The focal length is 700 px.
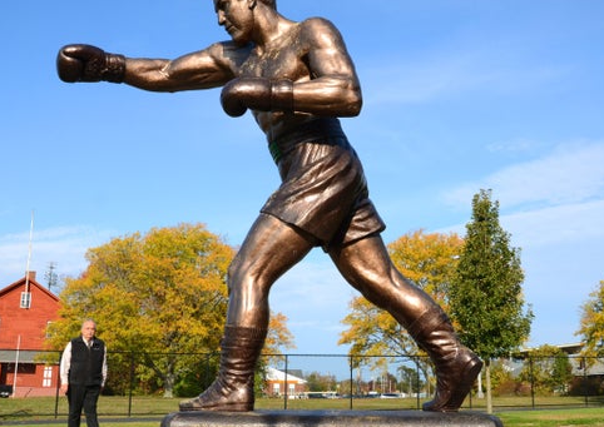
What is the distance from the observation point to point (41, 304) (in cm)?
5165

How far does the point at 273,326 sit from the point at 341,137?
3822cm

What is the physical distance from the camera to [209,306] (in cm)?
3990

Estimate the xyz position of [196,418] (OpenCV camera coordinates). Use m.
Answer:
(-0.72, 1.39, 4.72)

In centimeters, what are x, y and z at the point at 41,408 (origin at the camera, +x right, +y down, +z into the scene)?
(-717, 539, 1922)

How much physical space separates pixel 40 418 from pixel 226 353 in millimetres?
12759

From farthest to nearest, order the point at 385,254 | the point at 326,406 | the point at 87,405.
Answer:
the point at 326,406, the point at 87,405, the point at 385,254

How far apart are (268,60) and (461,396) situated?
2856 mm

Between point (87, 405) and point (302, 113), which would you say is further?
point (87, 405)

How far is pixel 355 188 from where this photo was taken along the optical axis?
5095mm

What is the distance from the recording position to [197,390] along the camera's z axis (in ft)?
126

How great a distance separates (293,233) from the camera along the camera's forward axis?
4870 millimetres

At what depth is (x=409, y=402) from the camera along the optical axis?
23518mm

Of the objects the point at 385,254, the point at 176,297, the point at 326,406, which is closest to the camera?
the point at 385,254

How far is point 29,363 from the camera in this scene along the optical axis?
48.8 meters

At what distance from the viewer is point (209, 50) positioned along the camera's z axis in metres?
5.65

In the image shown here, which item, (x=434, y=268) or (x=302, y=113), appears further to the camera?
(x=434, y=268)

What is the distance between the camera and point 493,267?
19428 mm

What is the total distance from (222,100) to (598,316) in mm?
40460

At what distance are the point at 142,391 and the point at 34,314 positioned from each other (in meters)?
15.8

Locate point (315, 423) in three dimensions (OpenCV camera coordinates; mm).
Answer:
(89, 1429, 4750)

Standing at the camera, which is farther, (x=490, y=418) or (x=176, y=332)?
(x=176, y=332)

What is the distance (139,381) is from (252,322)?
118 ft
